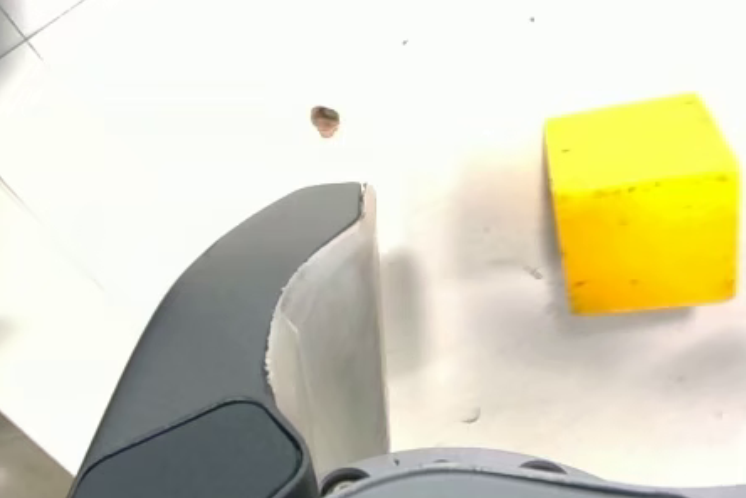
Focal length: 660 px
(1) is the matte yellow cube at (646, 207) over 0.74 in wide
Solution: yes
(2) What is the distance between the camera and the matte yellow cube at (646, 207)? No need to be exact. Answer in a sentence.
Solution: The matte yellow cube at (646, 207) is at a depth of 6 in.
